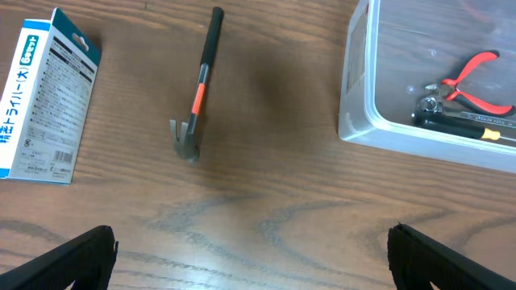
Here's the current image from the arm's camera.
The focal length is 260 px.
The gripper's remaining advance to be level with the box at pixel (56, 60) is 16.6 cm.
With respect to the fingers, the box at pixel (56, 60) is located on the left.
The gripper, to aim squarely at the box at pixel (56, 60), must move in the image up.
